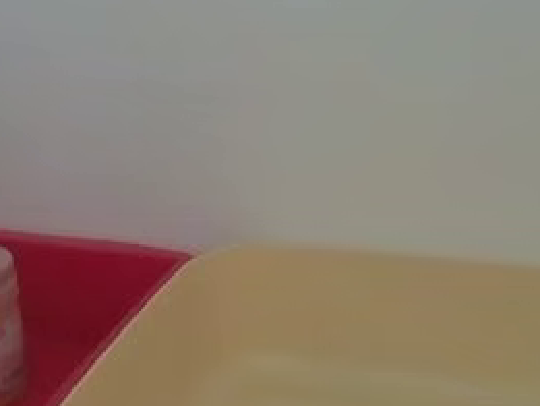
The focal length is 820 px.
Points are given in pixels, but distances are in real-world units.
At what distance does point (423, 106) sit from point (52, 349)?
258 millimetres

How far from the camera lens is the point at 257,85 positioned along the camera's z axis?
0.449 m

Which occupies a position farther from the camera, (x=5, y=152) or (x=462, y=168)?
(x=5, y=152)

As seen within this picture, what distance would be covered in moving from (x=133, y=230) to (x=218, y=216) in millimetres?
55

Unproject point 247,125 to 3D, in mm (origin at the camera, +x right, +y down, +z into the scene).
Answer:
(-13, -42, 458)

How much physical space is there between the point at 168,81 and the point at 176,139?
33 millimetres

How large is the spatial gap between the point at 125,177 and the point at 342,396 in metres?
0.181

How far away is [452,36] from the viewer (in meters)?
0.414

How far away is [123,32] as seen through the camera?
45.6cm

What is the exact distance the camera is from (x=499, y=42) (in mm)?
409

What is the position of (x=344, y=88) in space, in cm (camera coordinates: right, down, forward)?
(3.9, -5.9, 43.8)

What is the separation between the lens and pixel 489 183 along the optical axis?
43.6cm

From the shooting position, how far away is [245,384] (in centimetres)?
45.4

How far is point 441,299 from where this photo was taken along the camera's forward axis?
451 mm

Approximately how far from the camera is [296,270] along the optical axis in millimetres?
459

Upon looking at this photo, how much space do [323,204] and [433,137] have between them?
0.071 metres

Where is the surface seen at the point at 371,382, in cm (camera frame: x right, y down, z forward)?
(5.7, 10.2, 45.7)

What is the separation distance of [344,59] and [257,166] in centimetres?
7.8

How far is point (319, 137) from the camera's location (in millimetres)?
451
